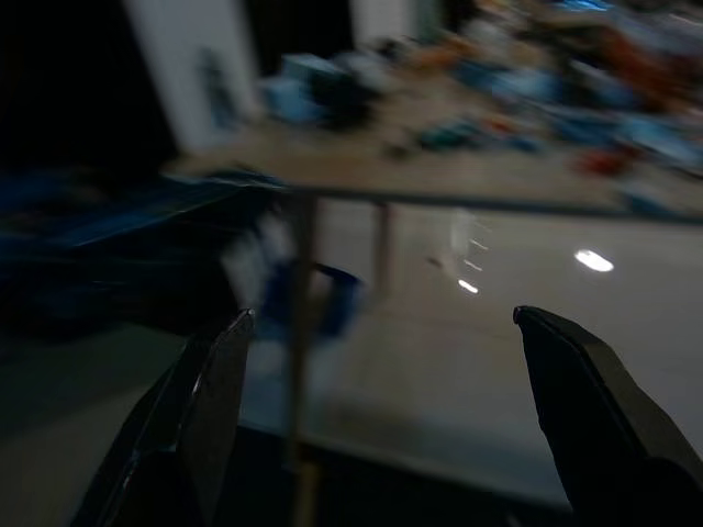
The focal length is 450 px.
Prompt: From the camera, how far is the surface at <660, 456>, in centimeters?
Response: 6.6 centimeters

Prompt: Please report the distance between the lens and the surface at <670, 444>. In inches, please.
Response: 2.7 inches

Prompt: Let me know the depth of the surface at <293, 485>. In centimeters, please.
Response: 91.6 centimeters

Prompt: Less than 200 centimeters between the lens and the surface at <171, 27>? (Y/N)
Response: Y

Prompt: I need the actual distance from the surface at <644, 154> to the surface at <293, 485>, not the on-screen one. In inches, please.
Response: 33.3 inches

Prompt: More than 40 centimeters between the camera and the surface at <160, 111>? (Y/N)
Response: Y

